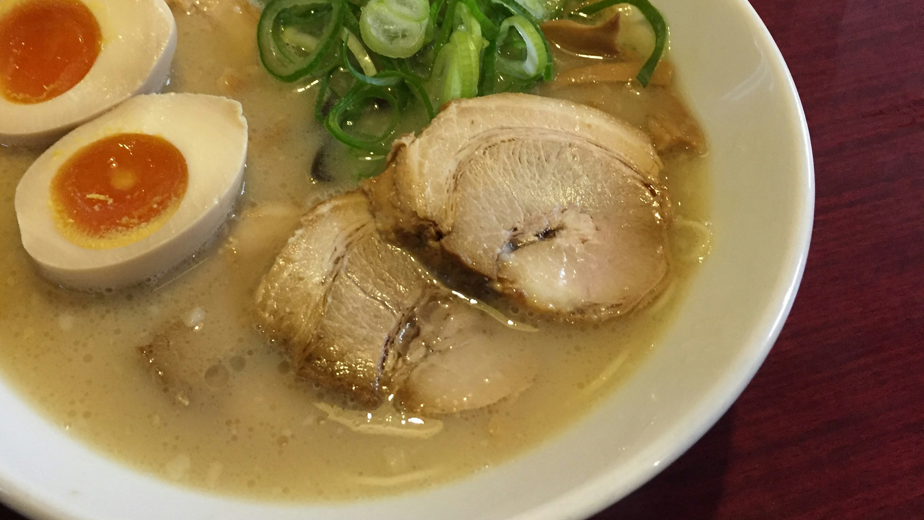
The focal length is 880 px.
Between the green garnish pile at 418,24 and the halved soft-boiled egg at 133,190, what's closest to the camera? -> Should be the halved soft-boiled egg.
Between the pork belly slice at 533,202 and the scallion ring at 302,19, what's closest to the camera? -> Should be the pork belly slice.
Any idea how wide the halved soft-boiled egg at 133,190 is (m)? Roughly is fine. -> Best guess: 0.03 m.
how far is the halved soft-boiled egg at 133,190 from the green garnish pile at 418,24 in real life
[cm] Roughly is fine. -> They're about 8 cm apart.
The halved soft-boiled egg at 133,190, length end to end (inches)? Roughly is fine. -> It's 2 in long.
